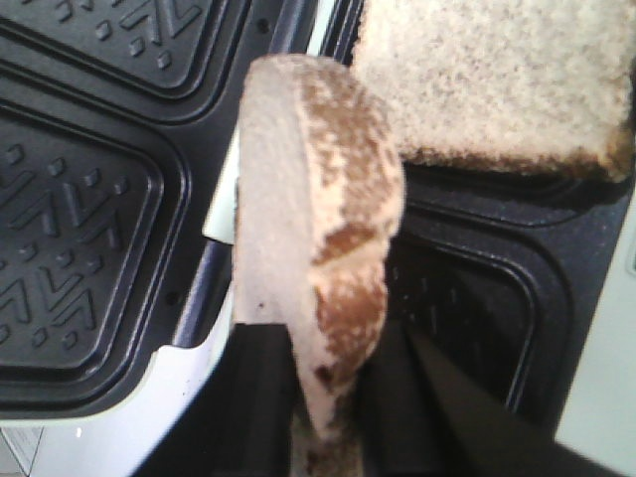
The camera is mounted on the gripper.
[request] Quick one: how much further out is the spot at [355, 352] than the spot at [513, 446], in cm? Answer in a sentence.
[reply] Behind the spot at [513, 446], at a greater camera distance, sits the spot at [355, 352], by 2.0 centimeters.
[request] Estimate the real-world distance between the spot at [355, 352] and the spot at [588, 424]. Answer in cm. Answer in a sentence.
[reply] The segment joining the spot at [355, 352] and the spot at [588, 424] has a length of 6.9 centimeters.
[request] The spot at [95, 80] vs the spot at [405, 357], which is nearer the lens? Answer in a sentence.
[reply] Of the spot at [95, 80] and the spot at [405, 357], the one in front from the camera's view is the spot at [405, 357].
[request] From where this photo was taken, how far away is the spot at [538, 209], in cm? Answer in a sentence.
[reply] From the viewpoint of this photo, the spot at [538, 209] is 13.9 centimeters away.
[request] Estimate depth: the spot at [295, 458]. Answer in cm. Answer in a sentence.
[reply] Relative to the camera, the spot at [295, 458] sits at a depth of 10.2 centimeters.
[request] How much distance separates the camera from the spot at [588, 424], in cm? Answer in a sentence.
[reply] Seen from the camera, the spot at [588, 424] lies at a depth of 12.0 centimeters.
